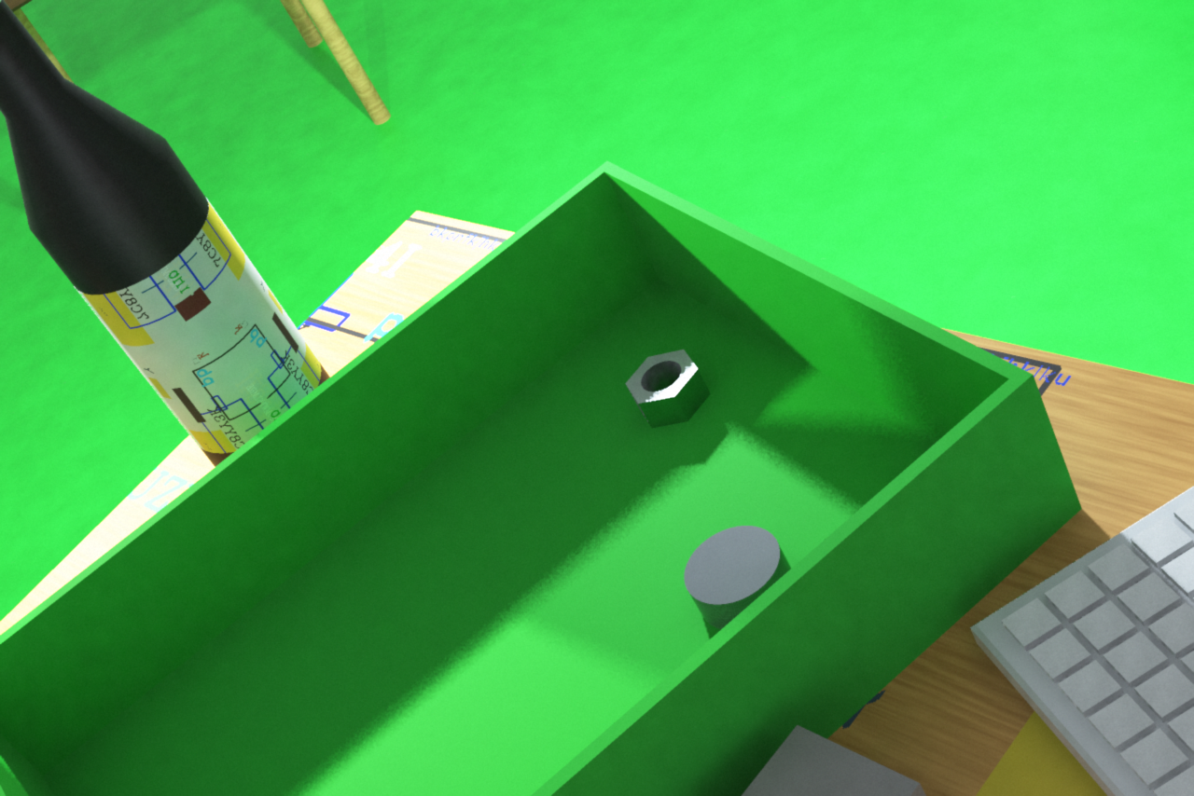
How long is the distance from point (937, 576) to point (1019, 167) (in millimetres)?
1415

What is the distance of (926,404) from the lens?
75.6cm

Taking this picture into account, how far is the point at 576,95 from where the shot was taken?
8.362ft

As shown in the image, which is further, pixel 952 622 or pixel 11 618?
pixel 11 618

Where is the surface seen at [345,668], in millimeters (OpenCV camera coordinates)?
(-114, 122, 822)

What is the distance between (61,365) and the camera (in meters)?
2.601

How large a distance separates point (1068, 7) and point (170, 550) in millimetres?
1653

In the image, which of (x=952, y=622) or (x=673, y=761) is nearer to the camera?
(x=673, y=761)

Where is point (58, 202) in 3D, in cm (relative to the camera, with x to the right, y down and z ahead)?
(-24.5, -8.9, 82.7)

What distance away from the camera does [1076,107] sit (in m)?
2.054

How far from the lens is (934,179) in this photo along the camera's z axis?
206.8cm

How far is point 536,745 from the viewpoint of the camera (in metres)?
0.740

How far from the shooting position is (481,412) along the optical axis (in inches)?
35.88

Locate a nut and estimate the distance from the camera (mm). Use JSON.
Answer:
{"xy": [668, 389], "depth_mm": 843}

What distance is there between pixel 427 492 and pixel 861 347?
0.238 meters

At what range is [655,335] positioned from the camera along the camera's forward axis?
907 mm

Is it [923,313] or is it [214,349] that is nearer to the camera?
[214,349]

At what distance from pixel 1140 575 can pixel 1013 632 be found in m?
0.050
